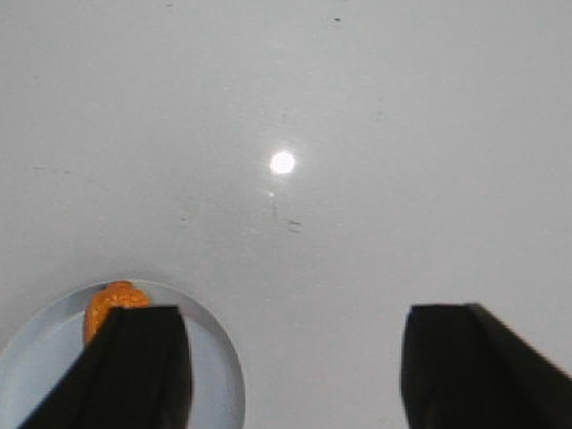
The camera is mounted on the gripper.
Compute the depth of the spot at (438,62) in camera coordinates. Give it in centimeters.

60.9 cm

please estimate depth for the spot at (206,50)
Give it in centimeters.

60.5 cm

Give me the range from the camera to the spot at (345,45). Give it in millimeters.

614 mm

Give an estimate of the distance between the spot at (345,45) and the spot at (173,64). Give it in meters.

0.165 m

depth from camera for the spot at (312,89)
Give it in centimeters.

59.1 cm

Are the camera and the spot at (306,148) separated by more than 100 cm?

no

